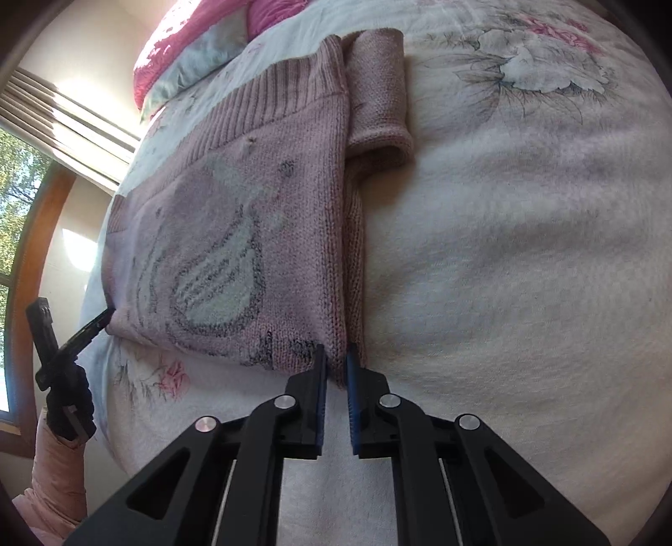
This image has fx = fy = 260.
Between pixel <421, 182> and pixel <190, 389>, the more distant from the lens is pixel <190, 389>.
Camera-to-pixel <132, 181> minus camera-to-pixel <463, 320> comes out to 0.31m.
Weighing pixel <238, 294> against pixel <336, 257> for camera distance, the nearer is pixel <336, 257>.
